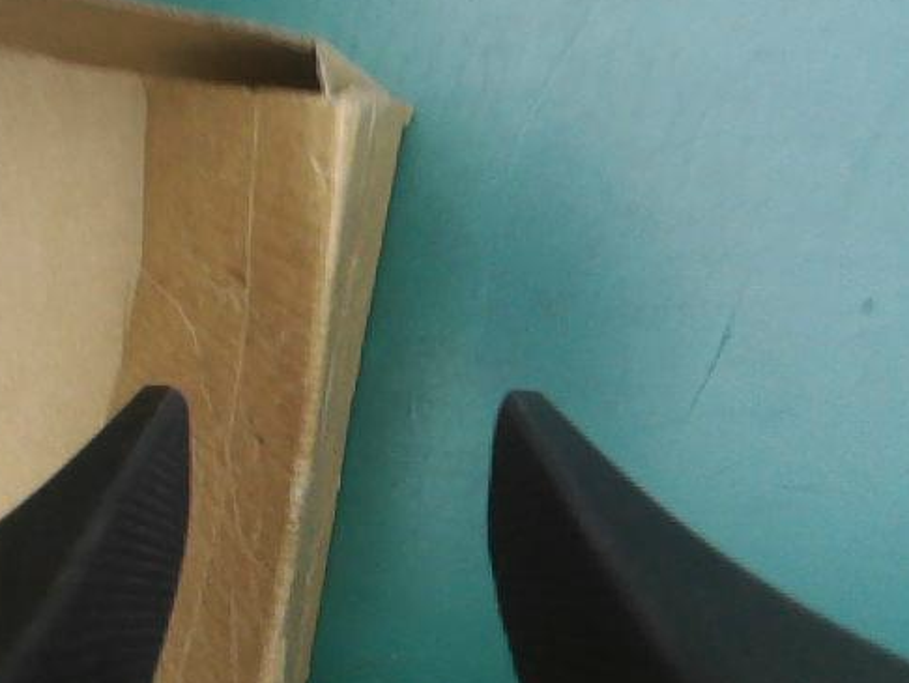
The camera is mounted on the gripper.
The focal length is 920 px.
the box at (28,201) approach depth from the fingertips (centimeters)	16.9
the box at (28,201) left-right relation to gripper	left
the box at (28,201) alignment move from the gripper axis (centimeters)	left: 9.6, down: 2.6
